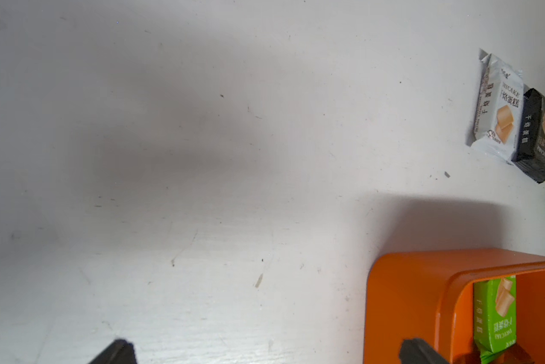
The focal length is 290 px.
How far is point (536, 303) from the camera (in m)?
0.25
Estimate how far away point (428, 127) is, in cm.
23.5
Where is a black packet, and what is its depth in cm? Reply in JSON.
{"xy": [534, 156], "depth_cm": 28.4}
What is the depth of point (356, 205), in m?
0.20
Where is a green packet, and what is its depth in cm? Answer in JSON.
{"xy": [494, 293], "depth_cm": 24.5}
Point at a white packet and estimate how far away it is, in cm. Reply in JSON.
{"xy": [497, 120], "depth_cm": 25.4}
